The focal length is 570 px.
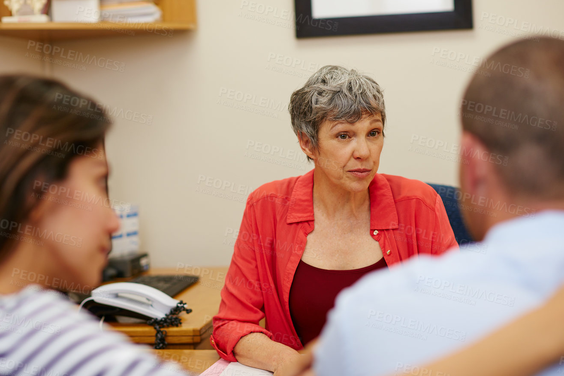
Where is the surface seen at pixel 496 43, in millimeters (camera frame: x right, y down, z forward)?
(880, -592, 2411)

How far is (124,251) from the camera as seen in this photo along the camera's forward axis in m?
2.42

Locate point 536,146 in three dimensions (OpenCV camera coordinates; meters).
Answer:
(0.27, -0.04, 0.64)

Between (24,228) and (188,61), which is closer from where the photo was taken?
(24,228)

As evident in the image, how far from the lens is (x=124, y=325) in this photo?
5.78ft

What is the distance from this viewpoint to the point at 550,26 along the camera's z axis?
2.40 m

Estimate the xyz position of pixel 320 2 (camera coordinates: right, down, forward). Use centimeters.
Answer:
(16, -78, 243)

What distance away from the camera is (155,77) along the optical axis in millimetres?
2576

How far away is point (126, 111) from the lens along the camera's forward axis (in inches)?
103

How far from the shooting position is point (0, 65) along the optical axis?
89.4 inches

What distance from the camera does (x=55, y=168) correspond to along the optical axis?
2.26 feet

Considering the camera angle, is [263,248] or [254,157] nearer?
[263,248]

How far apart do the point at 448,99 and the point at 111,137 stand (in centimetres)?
151

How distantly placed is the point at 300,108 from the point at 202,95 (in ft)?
2.95

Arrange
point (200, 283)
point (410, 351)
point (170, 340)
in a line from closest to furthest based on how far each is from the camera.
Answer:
1. point (410, 351)
2. point (170, 340)
3. point (200, 283)

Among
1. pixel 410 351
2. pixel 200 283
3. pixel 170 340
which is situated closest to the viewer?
pixel 410 351

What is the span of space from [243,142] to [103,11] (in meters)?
0.80

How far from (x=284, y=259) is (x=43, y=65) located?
1632 mm

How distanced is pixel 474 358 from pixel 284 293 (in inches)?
45.7

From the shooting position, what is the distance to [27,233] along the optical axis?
0.70 m

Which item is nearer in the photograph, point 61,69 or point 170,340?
point 170,340

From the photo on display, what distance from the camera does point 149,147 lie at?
8.56 feet

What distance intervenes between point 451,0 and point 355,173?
109 cm
